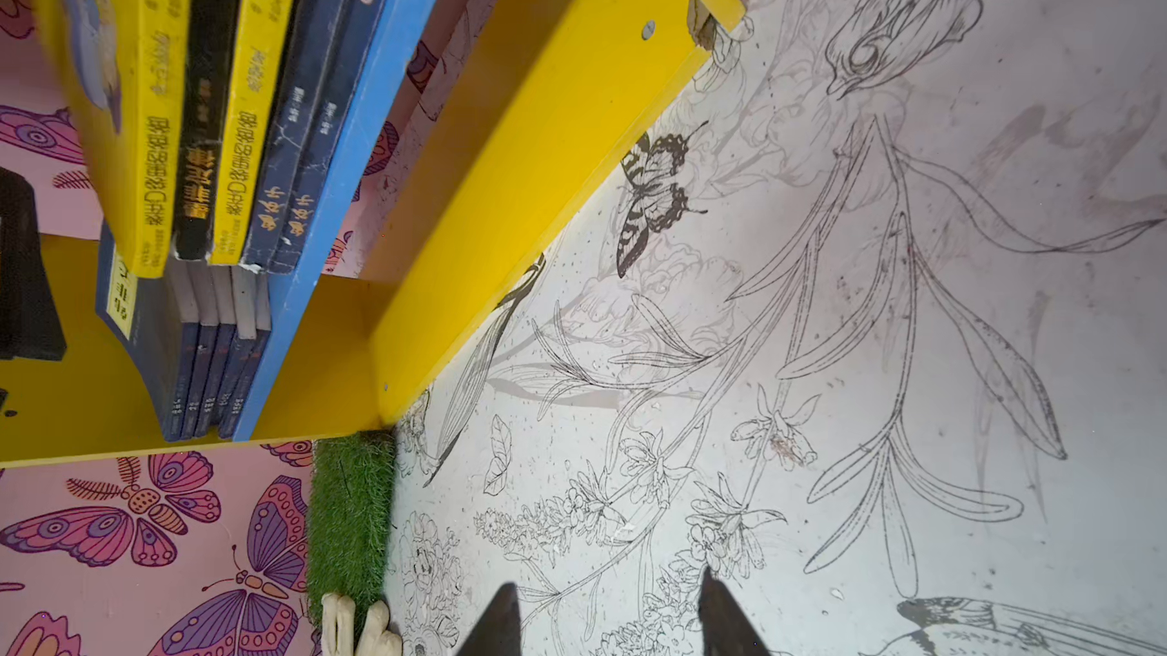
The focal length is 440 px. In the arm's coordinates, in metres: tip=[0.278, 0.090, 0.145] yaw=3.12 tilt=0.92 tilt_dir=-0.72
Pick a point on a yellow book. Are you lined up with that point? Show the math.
Yellow book: pixel (113, 32)
Where the gripper would land if lowered vertically: (821, 497)
Offset right in the image ≈ -0.171 m
Offset up in the image ≈ 0.170 m
Image right, in the arm's axes = (cos(yaw), sin(yaw)) = (cos(3.12), sin(3.12)) = (-1.000, 0.022)
Image up, in the arm's axes = (-sin(yaw), cos(yaw)) = (-0.022, -1.000)
Move = offset right * image right + offset up * image up = -0.171 * (-1.000, 0.022) + 0.170 * (-0.022, -1.000) = (0.167, -0.174) m
Target = tip + move = (0.278, 0.090) + (0.167, -0.174) = (0.445, -0.084) m
Length of the move = sqrt(0.167^2 + (-0.174)^2) = 0.241 m
Lined up (within 0.02 m)? 0.241 >= 0.02, so no
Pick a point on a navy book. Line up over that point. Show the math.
Navy book: pixel (148, 308)
Where the gripper would land if lowered vertically: (821, 497)
Offset right in the image ≈ -0.396 m
Offset up in the image ≈ 0.101 m
Image right, in the arm's axes = (cos(yaw), sin(yaw)) = (cos(3.12), sin(3.12)) = (-1.000, 0.022)
Image up, in the arm's axes = (-sin(yaw), cos(yaw)) = (-0.022, -1.000)
Move = offset right * image right + offset up * image up = -0.396 * (-1.000, 0.022) + 0.101 * (-0.022, -1.000) = (0.394, -0.110) m
Target = tip + move = (0.278, 0.090) + (0.394, -0.110) = (0.672, -0.020) m
Length of the move = sqrt(0.394^2 + (-0.110)^2) = 0.409 m
Lined up before the move (within 0.02 m)? 0.409 >= 0.02, so no
